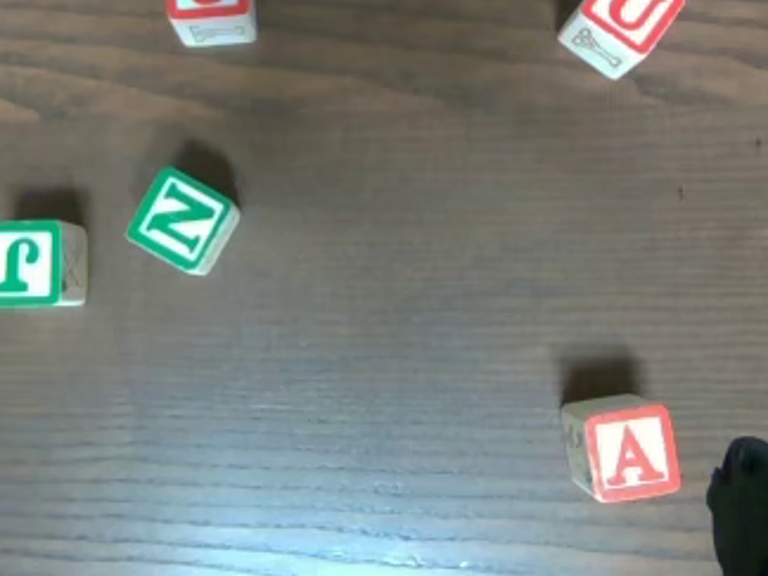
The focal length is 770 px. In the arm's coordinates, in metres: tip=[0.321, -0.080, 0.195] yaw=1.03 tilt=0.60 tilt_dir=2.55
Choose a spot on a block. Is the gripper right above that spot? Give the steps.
Block: pixel (624, 453)
Going straight down, the gripper lands at: (319, 374)
Gap right in the picture ≈ 0.105 m
Gap up in the picture ≈ -0.024 m
Picture right, in the arm's axes = (cos(yaw), sin(yaw)) = (cos(1.03), sin(1.03)) = (0.515, 0.857)
Picture up, in the arm's axes = (-sin(yaw), cos(yaw)) = (-0.857, 0.515)
Move = gap right · picture right + gap up · picture up = 0.105 · (0.515, 0.857) + (-0.024) · (-0.857, 0.515) = (0.075, 0.078) m
Goal = tip + move = (0.321, -0.080) + (0.075, 0.078) = (0.396, -0.002) m
Distance to move = √(0.075² + 0.078²) = 0.108 m
Lined up (within 0.02 m)? 0.108 ≥ 0.02, so no
